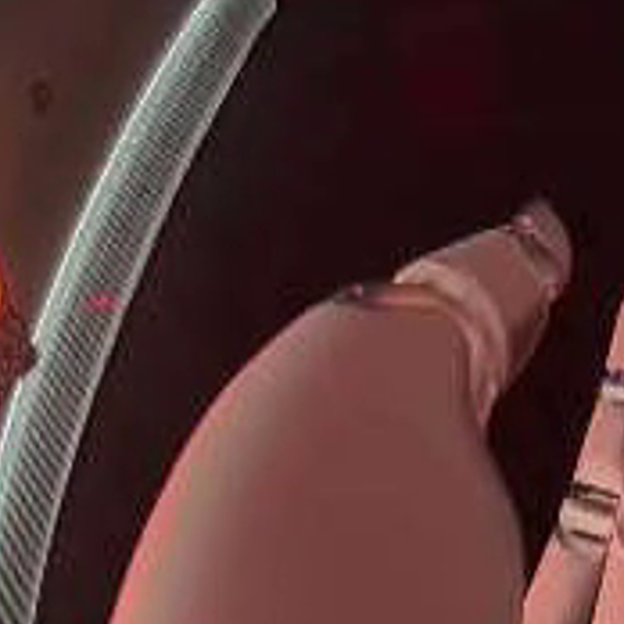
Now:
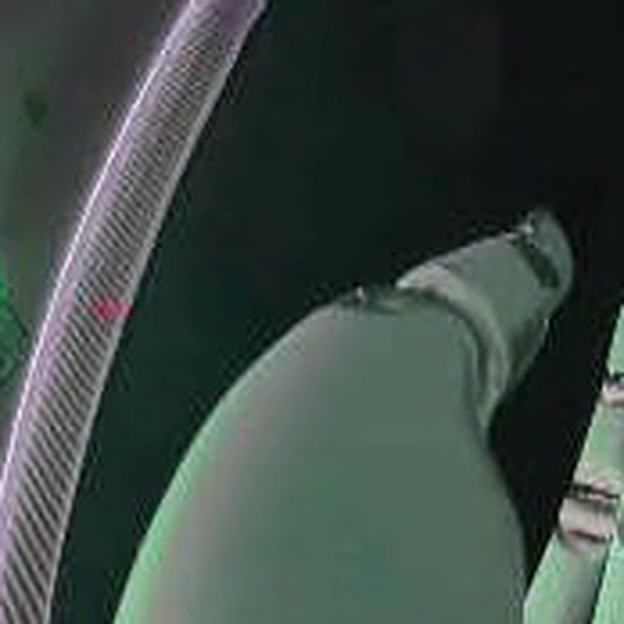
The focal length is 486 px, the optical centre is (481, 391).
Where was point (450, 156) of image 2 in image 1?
[452, 178]
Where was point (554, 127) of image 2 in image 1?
[556, 157]
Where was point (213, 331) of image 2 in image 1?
[211, 337]
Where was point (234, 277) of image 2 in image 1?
[234, 284]
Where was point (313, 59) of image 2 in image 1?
[320, 70]
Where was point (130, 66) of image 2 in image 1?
[138, 64]
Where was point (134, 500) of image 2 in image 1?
[126, 499]
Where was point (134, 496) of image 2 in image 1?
[126, 496]
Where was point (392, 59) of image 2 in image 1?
[399, 76]
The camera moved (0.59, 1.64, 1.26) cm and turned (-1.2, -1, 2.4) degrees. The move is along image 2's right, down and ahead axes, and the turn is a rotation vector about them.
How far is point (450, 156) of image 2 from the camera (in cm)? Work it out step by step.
In image 1: (452, 178)
Lens distortion: too large to triangulate
Depth ≈ 95.1 cm
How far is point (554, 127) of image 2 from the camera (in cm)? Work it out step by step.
In image 1: (556, 157)
Lens distortion: too large to triangulate
Depth ≈ 86.9 cm
